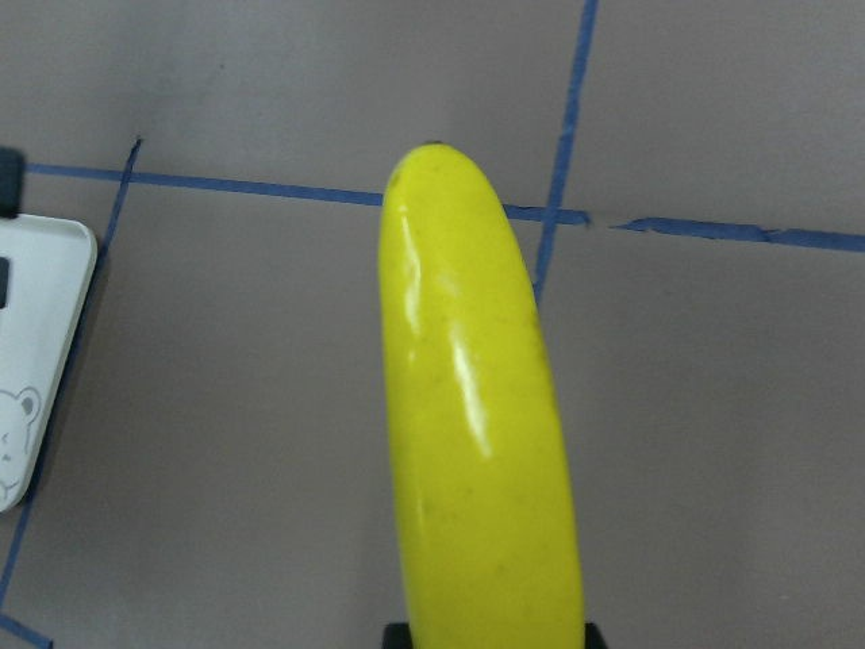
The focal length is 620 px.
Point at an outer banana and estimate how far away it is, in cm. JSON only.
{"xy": [481, 486], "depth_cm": 12.1}
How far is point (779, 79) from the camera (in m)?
0.38
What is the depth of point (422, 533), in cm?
12.5
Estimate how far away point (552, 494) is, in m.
0.12
